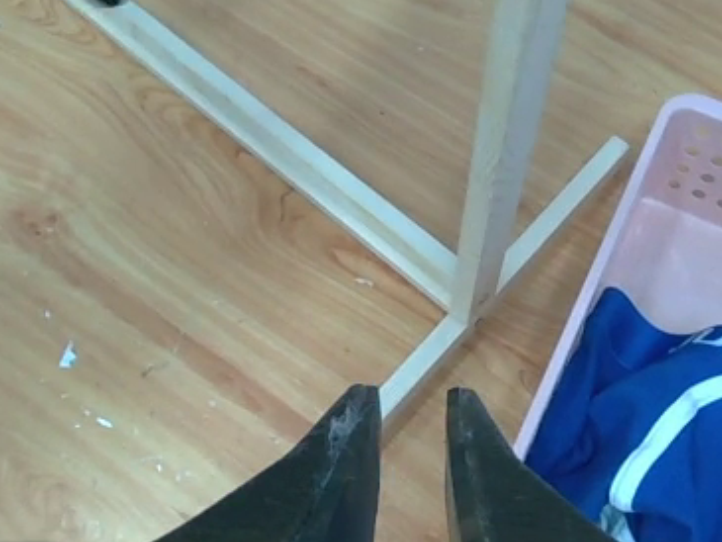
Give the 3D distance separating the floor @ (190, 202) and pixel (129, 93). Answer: 3.4 inches
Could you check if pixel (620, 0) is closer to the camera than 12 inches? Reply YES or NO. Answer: NO
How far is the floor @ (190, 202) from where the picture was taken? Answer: 19.5 inches
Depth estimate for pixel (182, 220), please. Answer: 19.3 inches
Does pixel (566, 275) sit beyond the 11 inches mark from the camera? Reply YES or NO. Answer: YES
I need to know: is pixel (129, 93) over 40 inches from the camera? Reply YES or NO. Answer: NO
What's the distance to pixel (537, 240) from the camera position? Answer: 17.7 inches
